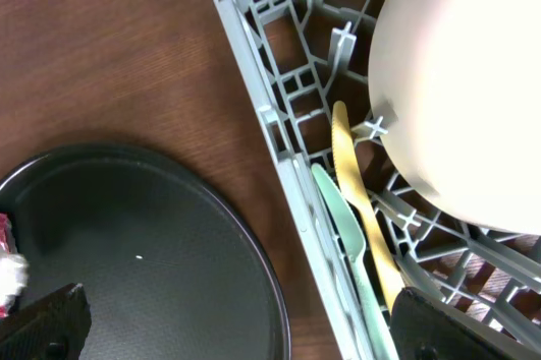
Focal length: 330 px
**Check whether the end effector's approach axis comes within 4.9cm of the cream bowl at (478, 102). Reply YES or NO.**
NO

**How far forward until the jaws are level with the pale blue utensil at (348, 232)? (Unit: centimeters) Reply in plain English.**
Looking down the gripper's axis, the fingertips are behind the pale blue utensil at (348, 232) by 14.0cm.

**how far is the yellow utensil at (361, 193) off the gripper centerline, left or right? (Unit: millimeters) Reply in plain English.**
In the left-right direction, the yellow utensil at (361, 193) is displaced from the claw by 90mm right.

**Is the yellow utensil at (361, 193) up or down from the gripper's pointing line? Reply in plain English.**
In the end effector's frame, pointing straight at the yellow utensil at (361, 193) requires the gripper to move down.

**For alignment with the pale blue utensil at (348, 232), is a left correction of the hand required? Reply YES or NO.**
NO

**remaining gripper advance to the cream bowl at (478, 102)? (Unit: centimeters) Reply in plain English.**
Depth-wise, along the approach, the cream bowl at (478, 102) lies in front of the fingers by 8.9cm.

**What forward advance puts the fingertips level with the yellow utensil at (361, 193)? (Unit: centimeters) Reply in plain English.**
Only counting the approach direction, the yellow utensil at (361, 193) is forward of the fingertip plane by 15.1cm.

